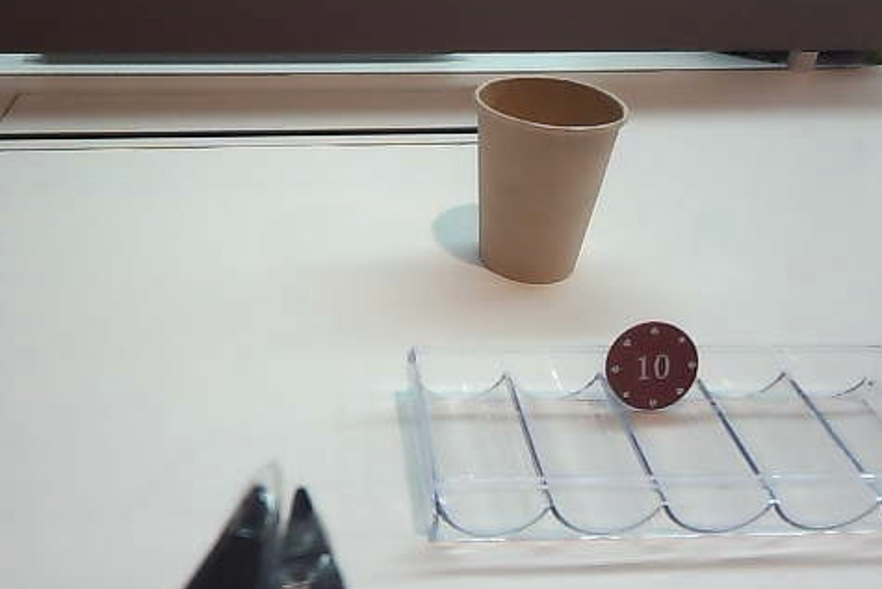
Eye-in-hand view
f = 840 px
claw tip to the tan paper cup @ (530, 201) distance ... 13 inches
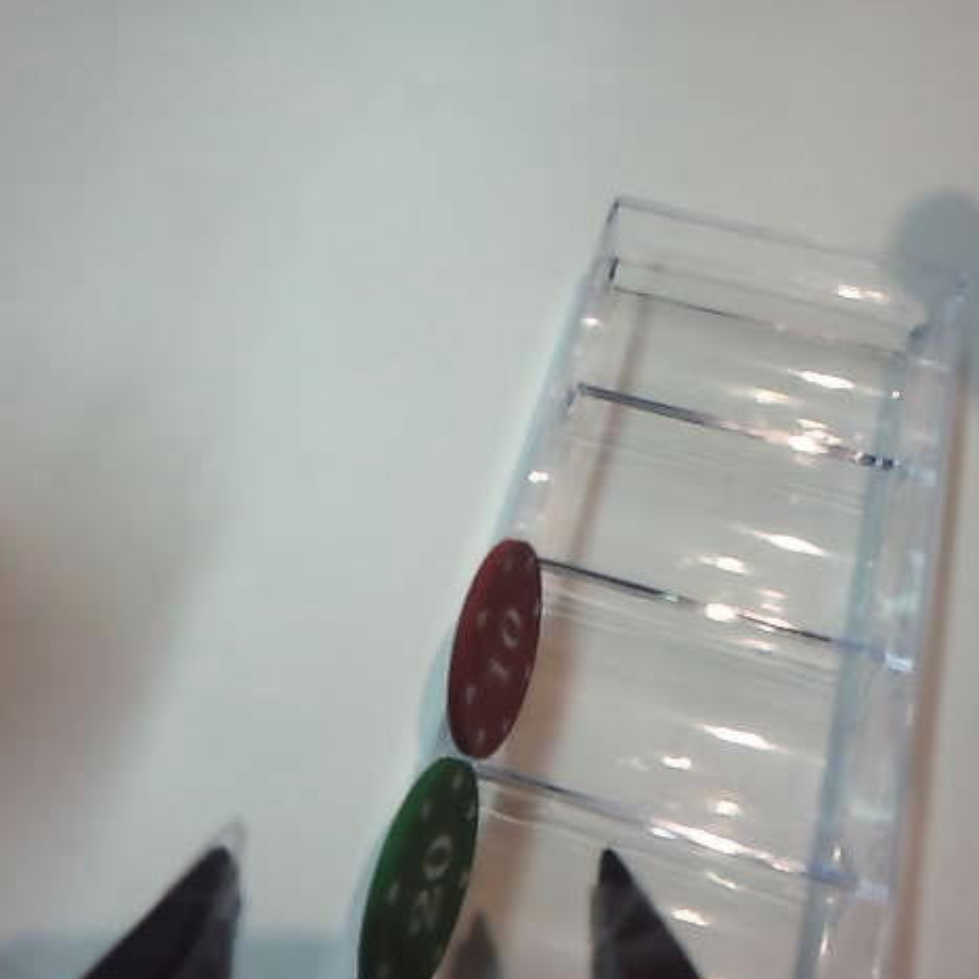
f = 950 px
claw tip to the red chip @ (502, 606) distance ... 3 inches
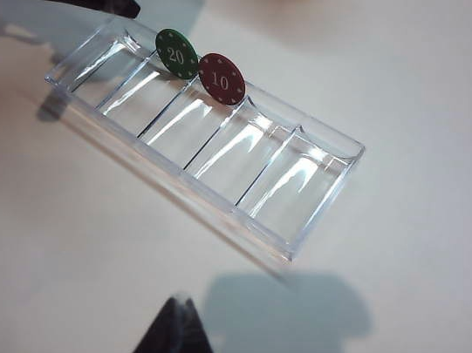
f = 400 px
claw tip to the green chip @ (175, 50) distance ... 8 inches
